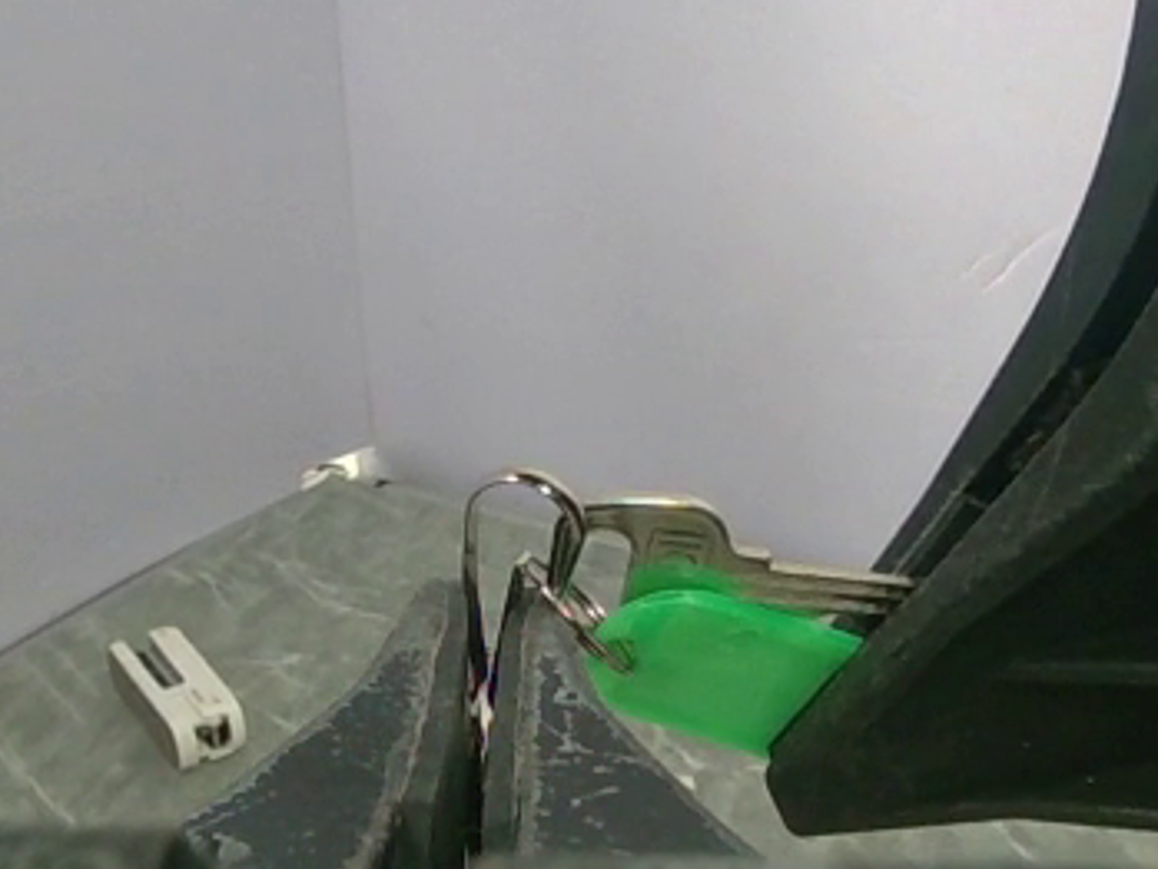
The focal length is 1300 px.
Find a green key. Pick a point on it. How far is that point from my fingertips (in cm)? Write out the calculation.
Where the fingertips would meet: at (561, 631), depth ≈ 14.9 cm
Green key: at (721, 665), depth ≈ 15.6 cm
Forward = object depth − fingertip depth = 15.6 − 14.9 = 0.7 cm
Right of the fingertips ≈ 1.9 cm
Down from the fingertips ≈ 0.5 cm
Straight-line distance = √(forward² + right² + down²) = √(0.7² + 1.9² + 0.5²) = 2.1 cm
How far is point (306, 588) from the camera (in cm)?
80.9
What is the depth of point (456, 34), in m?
0.839
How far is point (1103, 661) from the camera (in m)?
0.136
